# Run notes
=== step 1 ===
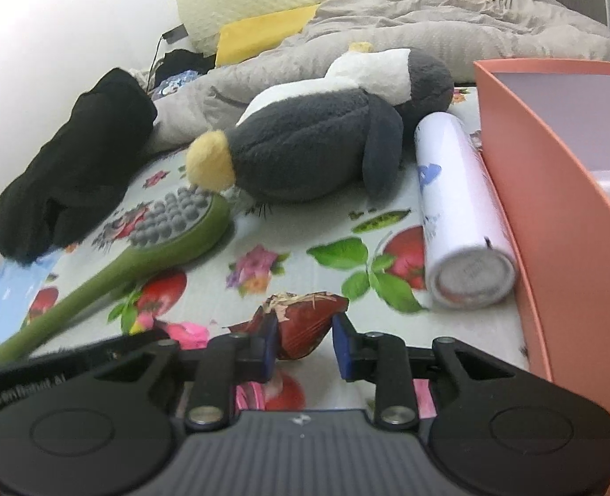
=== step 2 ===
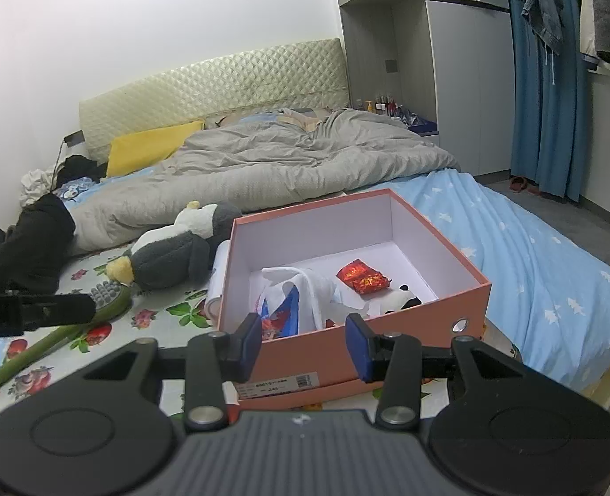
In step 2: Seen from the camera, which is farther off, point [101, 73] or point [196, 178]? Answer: Probably point [101, 73].
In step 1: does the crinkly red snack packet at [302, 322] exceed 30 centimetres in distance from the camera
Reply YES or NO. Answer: NO
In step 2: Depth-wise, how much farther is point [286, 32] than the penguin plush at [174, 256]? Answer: Roughly 124.9 centimetres farther from the camera.
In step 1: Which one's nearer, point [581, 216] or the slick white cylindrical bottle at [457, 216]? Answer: Point [581, 216] is nearer.
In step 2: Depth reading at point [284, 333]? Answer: The camera is 42.4 centimetres from point [284, 333].
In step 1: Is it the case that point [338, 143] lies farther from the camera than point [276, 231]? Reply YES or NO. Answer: NO
